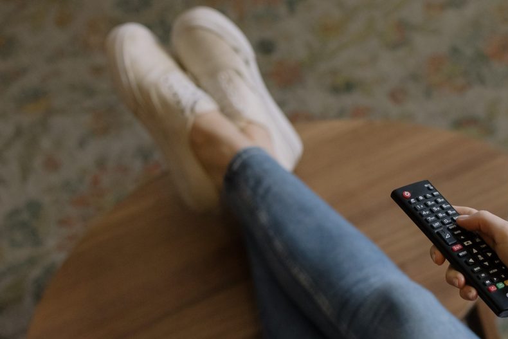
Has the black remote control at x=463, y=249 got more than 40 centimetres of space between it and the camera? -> Yes
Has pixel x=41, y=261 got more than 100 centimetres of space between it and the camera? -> Yes
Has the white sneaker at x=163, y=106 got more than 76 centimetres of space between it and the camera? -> Yes
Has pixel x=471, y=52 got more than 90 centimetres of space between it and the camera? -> Yes
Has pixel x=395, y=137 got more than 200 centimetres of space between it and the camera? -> No
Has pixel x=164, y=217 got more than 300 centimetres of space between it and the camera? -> No
